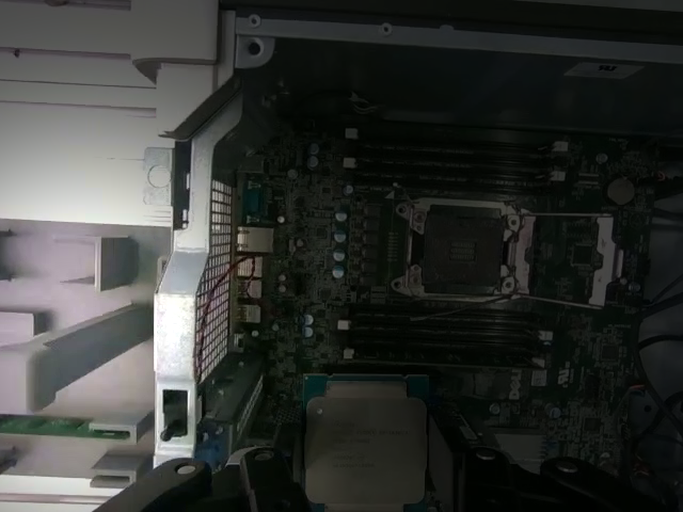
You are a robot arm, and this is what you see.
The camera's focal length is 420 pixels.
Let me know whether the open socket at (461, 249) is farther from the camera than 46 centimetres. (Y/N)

N

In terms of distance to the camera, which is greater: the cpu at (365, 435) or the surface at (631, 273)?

surface at (631, 273)

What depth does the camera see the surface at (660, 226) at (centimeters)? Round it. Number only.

33

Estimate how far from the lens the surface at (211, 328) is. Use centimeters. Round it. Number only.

24

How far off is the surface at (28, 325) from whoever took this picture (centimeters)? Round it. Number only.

32

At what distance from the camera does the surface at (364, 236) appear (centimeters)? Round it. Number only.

31

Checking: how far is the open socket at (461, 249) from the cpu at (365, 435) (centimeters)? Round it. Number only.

20

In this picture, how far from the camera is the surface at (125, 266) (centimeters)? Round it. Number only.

32

